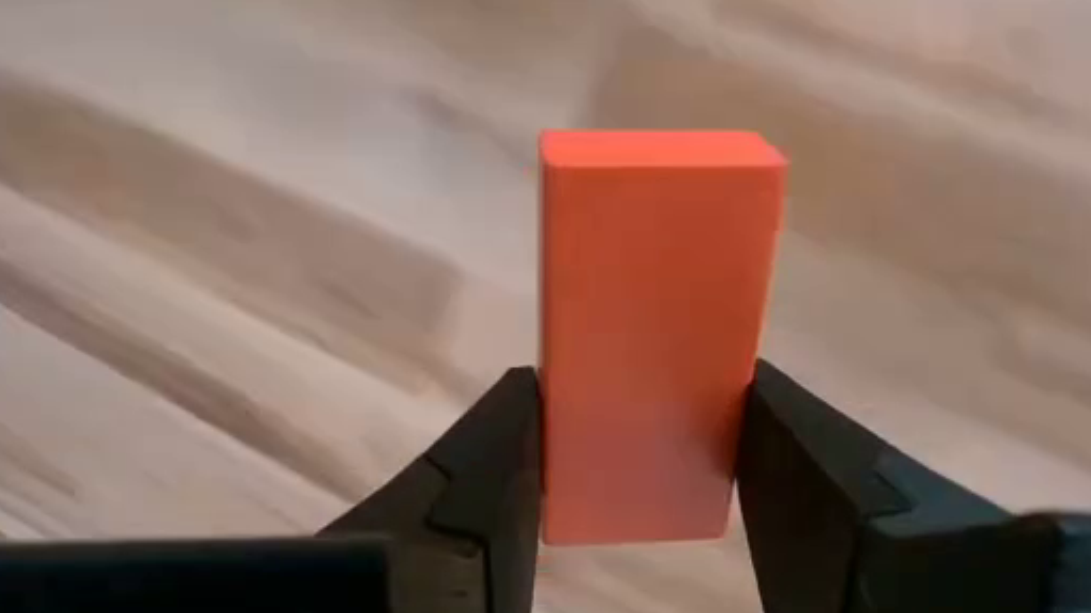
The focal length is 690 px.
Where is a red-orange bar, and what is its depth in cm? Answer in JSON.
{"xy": [660, 197], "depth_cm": 8.2}
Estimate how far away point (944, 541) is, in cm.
4.8
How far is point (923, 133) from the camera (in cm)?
17.0
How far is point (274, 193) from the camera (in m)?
0.226
